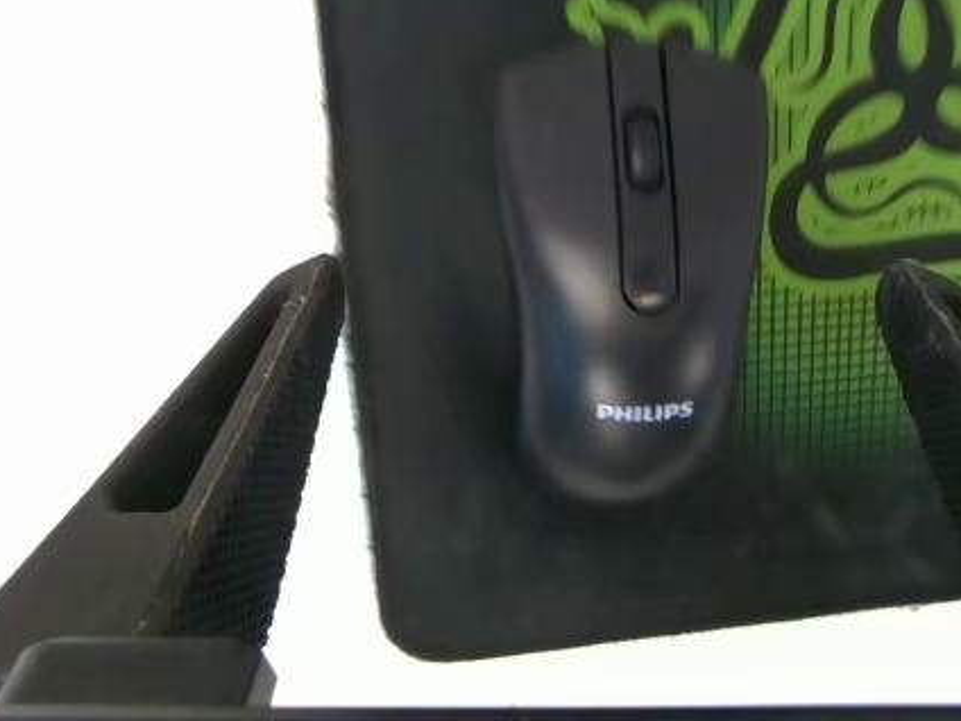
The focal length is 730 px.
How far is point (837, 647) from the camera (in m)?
0.22
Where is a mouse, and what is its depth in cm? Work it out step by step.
Pixel: (628, 116)
Opposite edges: (511, 269), (755, 269)
Apparent size = 755 - 511 = 244 px
Real size ≈ 5.2 cm
Depth = focal length * real size / apparent size = 730 * 5.2 / 244 = 15.6 cm
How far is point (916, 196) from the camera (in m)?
0.18
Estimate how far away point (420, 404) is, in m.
0.18
